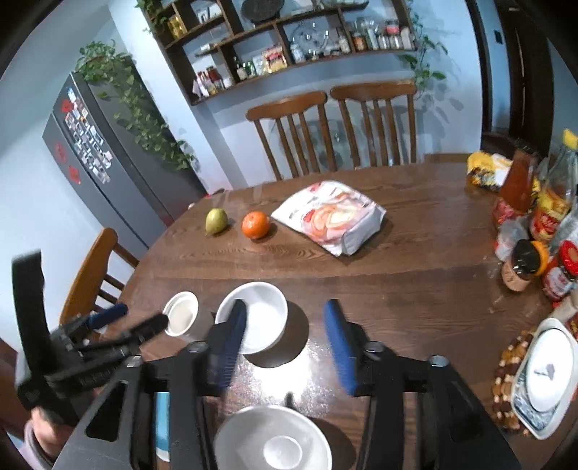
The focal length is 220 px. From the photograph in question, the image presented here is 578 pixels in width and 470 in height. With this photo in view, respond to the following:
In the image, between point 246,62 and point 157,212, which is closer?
point 246,62

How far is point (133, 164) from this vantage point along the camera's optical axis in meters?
1.00

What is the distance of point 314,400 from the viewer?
242 millimetres

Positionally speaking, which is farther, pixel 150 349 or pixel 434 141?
pixel 434 141

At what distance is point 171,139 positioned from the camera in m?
1.20

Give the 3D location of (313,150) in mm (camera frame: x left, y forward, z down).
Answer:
(-142, 1131, -530)

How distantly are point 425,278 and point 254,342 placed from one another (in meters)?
0.29

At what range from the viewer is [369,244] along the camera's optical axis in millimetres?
381

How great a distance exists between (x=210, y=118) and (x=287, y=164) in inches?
24.13

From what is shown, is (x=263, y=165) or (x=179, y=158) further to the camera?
(x=263, y=165)

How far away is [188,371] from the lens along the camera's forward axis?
0.07 meters

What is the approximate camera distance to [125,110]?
86.3 centimetres

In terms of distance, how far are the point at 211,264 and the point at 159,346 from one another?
222mm

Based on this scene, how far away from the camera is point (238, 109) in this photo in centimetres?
118.9

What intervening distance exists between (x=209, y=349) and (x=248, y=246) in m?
0.41

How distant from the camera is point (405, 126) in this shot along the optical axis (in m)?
1.02

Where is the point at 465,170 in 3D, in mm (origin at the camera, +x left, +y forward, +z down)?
(-466, 419, -202)
